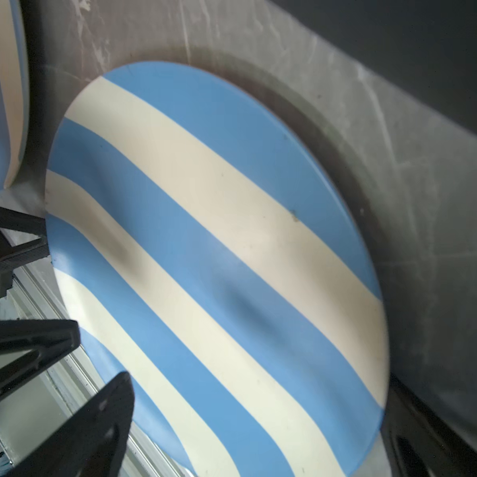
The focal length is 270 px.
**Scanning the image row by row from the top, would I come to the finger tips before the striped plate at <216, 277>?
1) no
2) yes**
1

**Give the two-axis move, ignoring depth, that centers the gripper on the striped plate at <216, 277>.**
1.5cm to the left; 1.8cm up

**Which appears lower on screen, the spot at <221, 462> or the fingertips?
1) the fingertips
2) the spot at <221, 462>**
2

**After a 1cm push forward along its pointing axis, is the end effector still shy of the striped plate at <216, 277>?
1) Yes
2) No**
1

